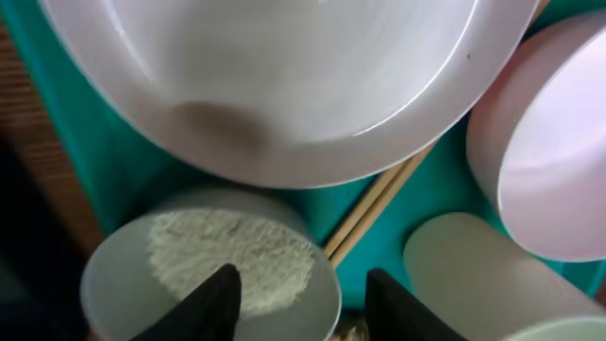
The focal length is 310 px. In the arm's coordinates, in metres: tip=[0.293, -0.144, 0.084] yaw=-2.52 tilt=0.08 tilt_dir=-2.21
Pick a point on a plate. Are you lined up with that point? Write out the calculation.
Plate: pixel (283, 95)
Going straight down, the gripper lands at: (292, 186)
Gap right in the image ≈ -0.004 m
Gap up in the image ≈ 0.041 m
Image right, in the arm's axes = (cos(yaw), sin(yaw)) = (cos(-2.52), sin(-2.52)) = (-0.813, -0.582)
Image up, in the arm's axes = (-sin(yaw), cos(yaw)) = (0.582, -0.813)
Move = gap right × image right + gap up × image up = -0.004 × (-0.813, -0.582) + 0.041 × (0.582, -0.813) = (0.027, -0.031) m
Target = tip + move = (0.293, -0.144) + (0.027, -0.031) = (0.320, -0.175) m
Distance to move = √(0.027² + (-0.031)²) = 0.041 m
Lined up (within 0.02 m)? 0.041 ≥ 0.02, so no
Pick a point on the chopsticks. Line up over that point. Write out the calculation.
Chopsticks: pixel (380, 198)
Going straight down, the gripper lands at: (292, 186)
Gap right in the image ≈ 0.054 m
Gap up in the image ≈ -0.021 m
Image right, in the arm's axes = (cos(yaw), sin(yaw)) = (cos(-2.52), sin(-2.52)) = (-0.813, -0.582)
Image up, in the arm's axes = (-sin(yaw), cos(yaw)) = (0.582, -0.813)
Move = gap right × image right + gap up × image up = 0.054 × (-0.813, -0.582) + (-0.021) × (0.582, -0.813) = (-0.056, -0.014) m
Target = tip + move = (0.293, -0.144) + (-0.056, -0.014) = (0.237, -0.158) m
Distance to move = √((-0.056)² + (-0.014)²) = 0.058 m
Lined up already (within 0.02 m)? 0.058 ≥ 0.02, so no
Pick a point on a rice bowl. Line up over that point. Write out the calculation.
Rice bowl: pixel (227, 251)
Going straight down, the gripper lands at: (292, 186)
Gap right in the image ≈ -0.039 m
Gap up in the image ≈ -0.054 m
Image right, in the arm's axes = (cos(yaw), sin(yaw)) = (cos(-2.52), sin(-2.52)) = (-0.813, -0.582)
Image up, in the arm's axes = (-sin(yaw), cos(yaw)) = (0.582, -0.813)
Move = gap right × image right + gap up × image up = -0.039 × (-0.813, -0.582) + (-0.054) × (0.582, -0.813) = (0.000, 0.067) m
Target = tip + move = (0.293, -0.144) + (0.000, 0.067) = (0.293, -0.077) m
Distance to move = √(0.000² + 0.067²) = 0.067 m
Lined up already (within 0.02 m)? 0.067 ≥ 0.02, so no
